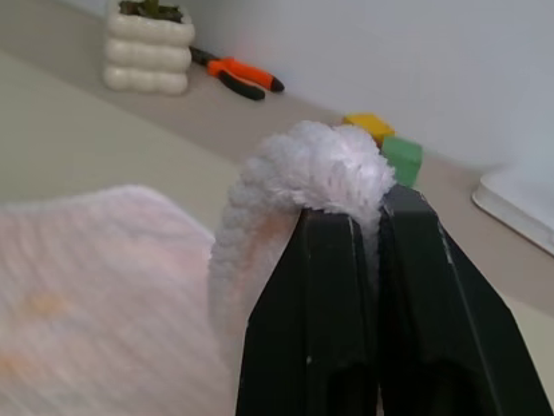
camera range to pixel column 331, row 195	82 mm
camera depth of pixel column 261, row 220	98 mm
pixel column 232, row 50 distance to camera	657 mm
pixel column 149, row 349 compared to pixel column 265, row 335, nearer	pixel column 265, row 335
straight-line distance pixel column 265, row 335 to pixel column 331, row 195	26 mm
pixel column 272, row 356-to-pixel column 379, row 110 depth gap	538 mm
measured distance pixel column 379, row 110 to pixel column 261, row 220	530 mm
